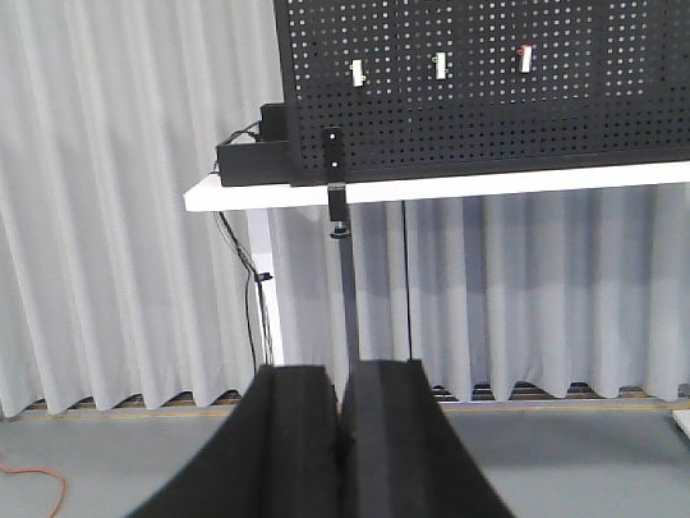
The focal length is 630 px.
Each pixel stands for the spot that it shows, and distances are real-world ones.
Input: Compute the norm of the vector from point (518,259) to point (42,296).
Output: approximately 4.7 ft
Input: Quick one: depth of point (459,464)?
Output: approximately 0.3 ft
Input: How far is point (518,259) from me, looking through this camera?
Output: approximately 5.9 ft
